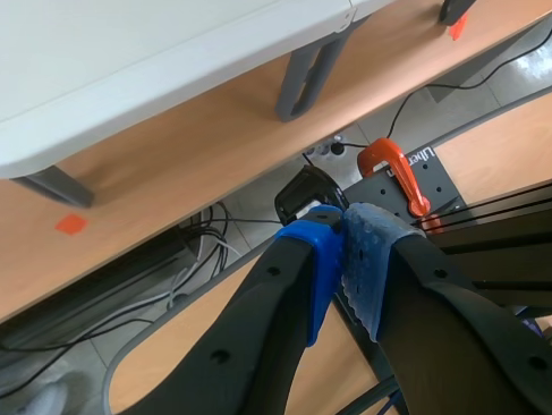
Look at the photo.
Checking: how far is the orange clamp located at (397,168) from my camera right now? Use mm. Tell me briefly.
I'd say 480 millimetres.
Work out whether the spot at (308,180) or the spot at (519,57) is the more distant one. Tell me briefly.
The spot at (519,57) is further away.
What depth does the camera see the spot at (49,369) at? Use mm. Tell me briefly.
1063 millimetres or so.
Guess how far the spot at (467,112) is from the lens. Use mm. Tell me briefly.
Its depth is about 1351 millimetres.
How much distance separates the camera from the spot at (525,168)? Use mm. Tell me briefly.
Somewhere near 527 millimetres.
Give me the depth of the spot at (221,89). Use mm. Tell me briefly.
It's about 503 millimetres away.
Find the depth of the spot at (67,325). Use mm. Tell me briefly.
It's about 661 millimetres away.
